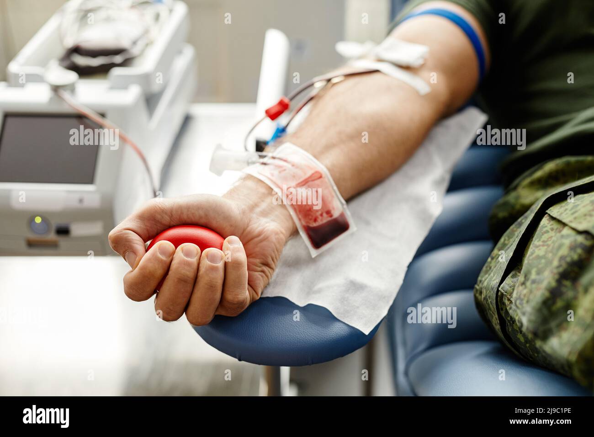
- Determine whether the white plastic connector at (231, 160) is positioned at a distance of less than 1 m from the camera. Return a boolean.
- true
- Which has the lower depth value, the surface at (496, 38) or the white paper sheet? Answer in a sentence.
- Between the surface at (496, 38) and the white paper sheet, the one that comes first in depth is the white paper sheet.
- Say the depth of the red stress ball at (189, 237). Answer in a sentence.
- The red stress ball at (189, 237) appears at a camera distance of 0.686 m.
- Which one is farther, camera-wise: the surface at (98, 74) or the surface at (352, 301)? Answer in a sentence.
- From the camera's viewpoint, the farther of the surface at (98, 74) and the surface at (352, 301) is the surface at (98, 74).
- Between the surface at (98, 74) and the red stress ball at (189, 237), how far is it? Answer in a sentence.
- Measured point to point, the red stress ball at (189, 237) and the surface at (98, 74) are 0.374 m apart.
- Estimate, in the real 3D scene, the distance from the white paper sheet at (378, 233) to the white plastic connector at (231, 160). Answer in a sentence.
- The distance of the white paper sheet at (378, 233) from the white plastic connector at (231, 160) is about 0.165 m.
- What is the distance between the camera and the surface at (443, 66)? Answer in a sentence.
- Along the camera's viewing axis, the surface at (443, 66) is 0.932 m out.
